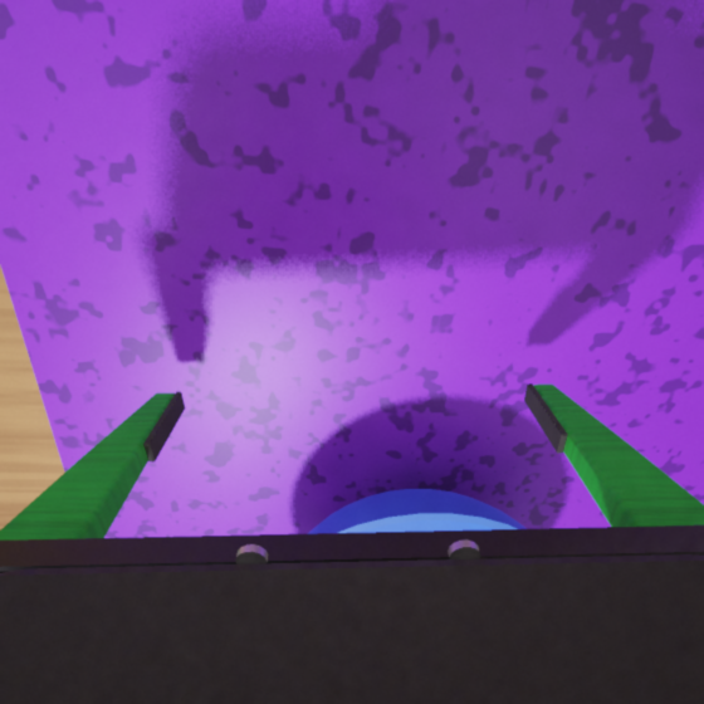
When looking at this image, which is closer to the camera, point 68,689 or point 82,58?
point 68,689

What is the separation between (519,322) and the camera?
0.13 metres

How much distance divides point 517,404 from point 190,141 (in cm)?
12.7

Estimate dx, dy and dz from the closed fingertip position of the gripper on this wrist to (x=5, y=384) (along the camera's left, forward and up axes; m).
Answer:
(0.113, 0.013, 0.002)

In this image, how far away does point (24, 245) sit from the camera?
117 millimetres

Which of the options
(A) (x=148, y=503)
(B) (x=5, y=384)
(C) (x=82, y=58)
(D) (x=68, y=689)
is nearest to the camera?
(D) (x=68, y=689)

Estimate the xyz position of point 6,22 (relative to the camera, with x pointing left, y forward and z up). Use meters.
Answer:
(0.075, 0.094, 0.072)

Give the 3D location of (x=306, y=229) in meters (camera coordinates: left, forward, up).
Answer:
(0.012, 0.118, 0.033)

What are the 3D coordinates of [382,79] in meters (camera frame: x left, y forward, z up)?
(-0.007, 0.102, 0.064)

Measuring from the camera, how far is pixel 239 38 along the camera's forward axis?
97mm

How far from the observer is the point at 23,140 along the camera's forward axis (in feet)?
0.34

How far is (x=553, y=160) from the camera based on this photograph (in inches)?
4.39

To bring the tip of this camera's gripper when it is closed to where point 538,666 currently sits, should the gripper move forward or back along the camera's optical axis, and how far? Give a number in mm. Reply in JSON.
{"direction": "back", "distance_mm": 76}

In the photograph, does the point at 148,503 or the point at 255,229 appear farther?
the point at 148,503

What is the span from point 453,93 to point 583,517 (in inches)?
6.57

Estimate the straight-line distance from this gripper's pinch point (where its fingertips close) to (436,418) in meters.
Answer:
0.04

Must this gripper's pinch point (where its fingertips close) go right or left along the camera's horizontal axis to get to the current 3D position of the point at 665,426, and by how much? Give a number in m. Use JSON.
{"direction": "right", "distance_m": 0.113}

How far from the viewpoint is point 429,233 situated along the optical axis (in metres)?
0.12

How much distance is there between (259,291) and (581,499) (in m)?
0.15

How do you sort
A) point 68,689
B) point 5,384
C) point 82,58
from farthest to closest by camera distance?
1. point 5,384
2. point 82,58
3. point 68,689

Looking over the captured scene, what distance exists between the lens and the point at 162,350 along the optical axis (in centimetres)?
13.4

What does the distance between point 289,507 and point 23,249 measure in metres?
0.12

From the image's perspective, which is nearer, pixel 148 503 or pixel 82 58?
pixel 82 58

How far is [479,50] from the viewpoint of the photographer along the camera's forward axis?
99 millimetres

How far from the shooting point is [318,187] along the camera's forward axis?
0.370 ft

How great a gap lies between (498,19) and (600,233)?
0.06 m
